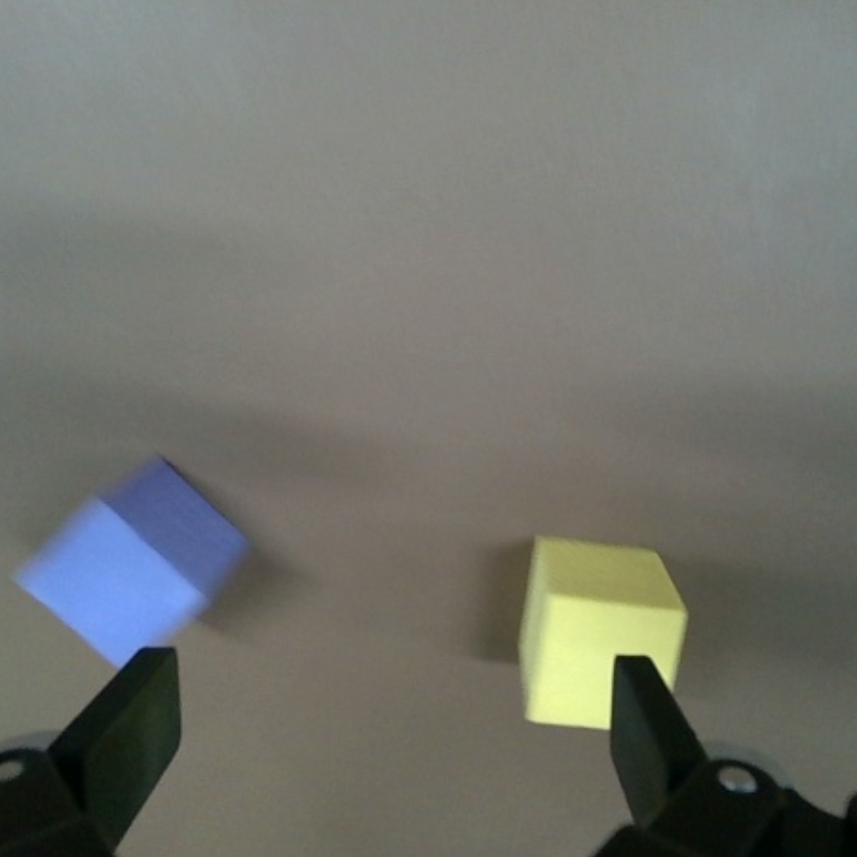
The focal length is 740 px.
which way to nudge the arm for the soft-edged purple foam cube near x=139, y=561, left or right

Left

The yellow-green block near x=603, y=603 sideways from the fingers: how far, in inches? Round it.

3 in right

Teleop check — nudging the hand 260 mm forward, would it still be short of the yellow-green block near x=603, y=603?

No

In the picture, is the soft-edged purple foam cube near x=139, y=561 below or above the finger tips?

Above

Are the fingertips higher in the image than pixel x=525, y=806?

Yes

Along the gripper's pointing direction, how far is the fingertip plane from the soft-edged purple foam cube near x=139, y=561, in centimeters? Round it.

Roughly 15 cm

